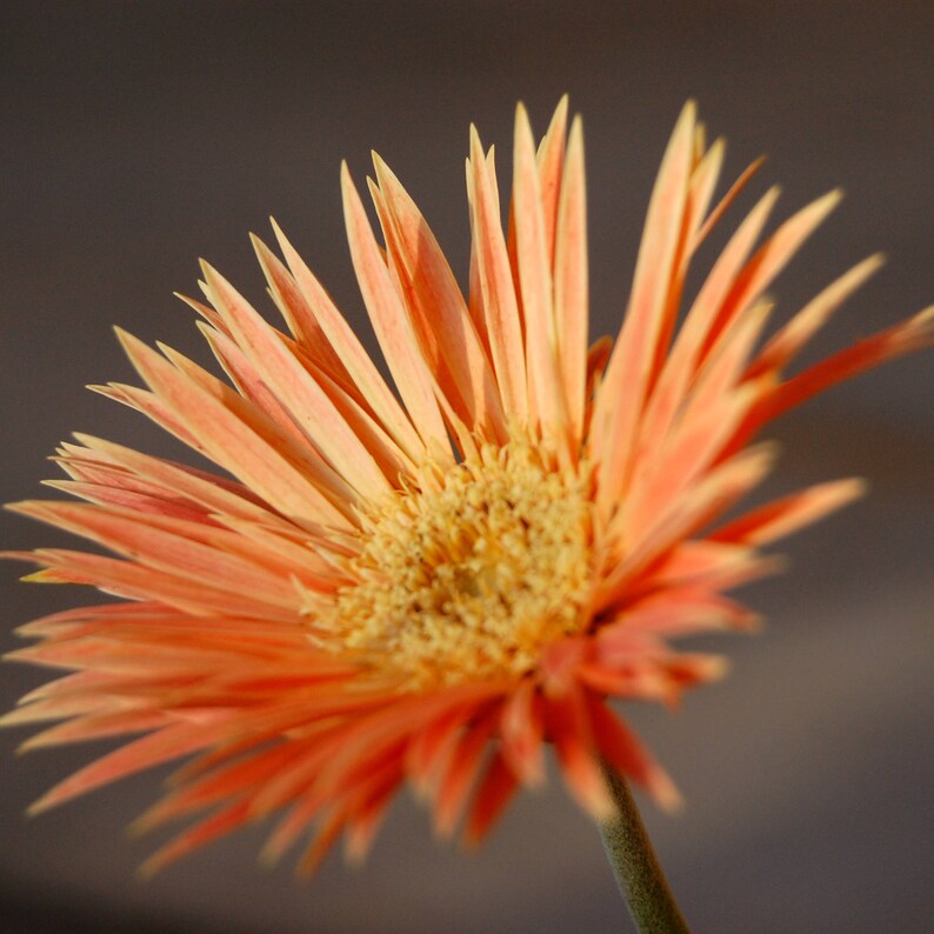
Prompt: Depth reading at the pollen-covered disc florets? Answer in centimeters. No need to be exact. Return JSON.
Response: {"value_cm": 18}

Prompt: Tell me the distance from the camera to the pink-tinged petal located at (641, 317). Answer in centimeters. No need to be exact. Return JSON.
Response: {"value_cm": 15}

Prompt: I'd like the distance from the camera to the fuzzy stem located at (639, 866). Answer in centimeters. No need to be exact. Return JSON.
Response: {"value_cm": 15}

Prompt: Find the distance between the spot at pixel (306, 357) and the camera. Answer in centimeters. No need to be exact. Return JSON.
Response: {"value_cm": 18}

